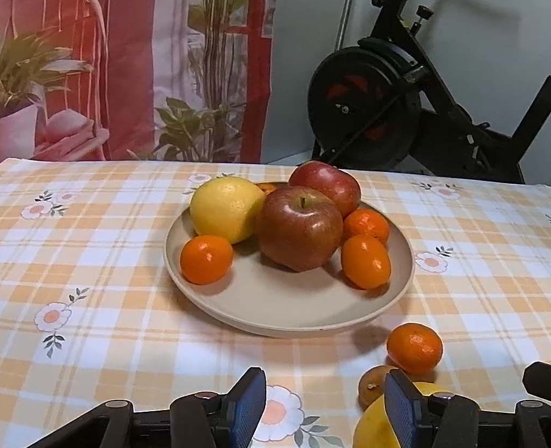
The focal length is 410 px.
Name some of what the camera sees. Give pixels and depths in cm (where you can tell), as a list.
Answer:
- loose orange tangerine (414, 347): 22.8 cm
- round beige plate (223, 305)
- small brown fruit (373, 385)

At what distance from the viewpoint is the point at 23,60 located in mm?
500

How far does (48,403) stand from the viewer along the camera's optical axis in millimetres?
205

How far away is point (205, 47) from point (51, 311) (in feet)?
2.352

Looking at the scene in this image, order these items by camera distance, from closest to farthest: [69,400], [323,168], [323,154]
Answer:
[69,400], [323,168], [323,154]

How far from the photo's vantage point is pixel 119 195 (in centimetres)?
42.1

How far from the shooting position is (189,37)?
780mm

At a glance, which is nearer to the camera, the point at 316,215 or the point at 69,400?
the point at 69,400

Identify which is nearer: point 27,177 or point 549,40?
point 27,177

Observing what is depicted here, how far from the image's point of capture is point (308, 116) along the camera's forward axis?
1702 mm

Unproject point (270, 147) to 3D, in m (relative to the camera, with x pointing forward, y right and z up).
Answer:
(1.634, -0.024, 0.313)

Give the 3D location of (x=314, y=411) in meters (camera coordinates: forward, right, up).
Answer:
(0.217, 0.021, -0.108)

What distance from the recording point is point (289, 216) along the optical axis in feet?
0.947

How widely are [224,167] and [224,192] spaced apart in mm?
185

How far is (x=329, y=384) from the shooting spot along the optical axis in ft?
0.769

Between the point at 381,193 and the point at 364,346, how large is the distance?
0.240 m

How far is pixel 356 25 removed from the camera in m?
1.552

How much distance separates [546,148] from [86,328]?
4.771ft
